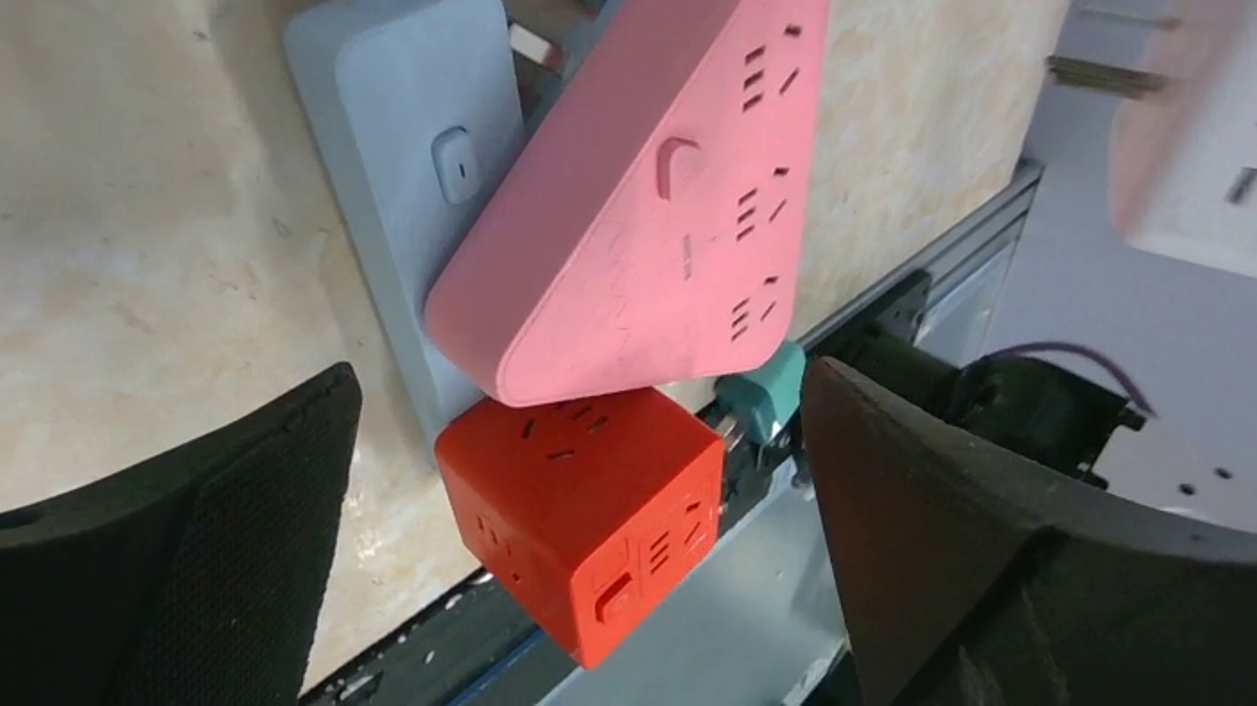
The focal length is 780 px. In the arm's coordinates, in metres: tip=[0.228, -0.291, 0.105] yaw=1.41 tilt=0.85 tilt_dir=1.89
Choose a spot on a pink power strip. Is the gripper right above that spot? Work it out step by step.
Pink power strip: pixel (621, 271)
Where the gripper would land: (407, 269)
Offset right in the image ~ 0.038 m
Offset up in the image ~ -0.001 m
Image right, in the arm's axes = (cos(yaw), sin(yaw)) = (cos(1.41), sin(1.41)) = (0.160, 0.987)
Image up, in the arm's axes = (-sin(yaw), cos(yaw)) = (-0.987, 0.160)
Move = offset right * image right + offset up * image up = 0.038 * (0.160, 0.987) + (-0.001) * (-0.987, 0.160) = (0.007, 0.037) m
Goal = tip + move = (0.228, -0.291) + (0.007, 0.037) = (0.235, -0.254) m
Length of the move = sqrt(0.007**2 + 0.037**2) = 0.038 m
Lined up (within 0.02 m)? 0.038 >= 0.02, so no
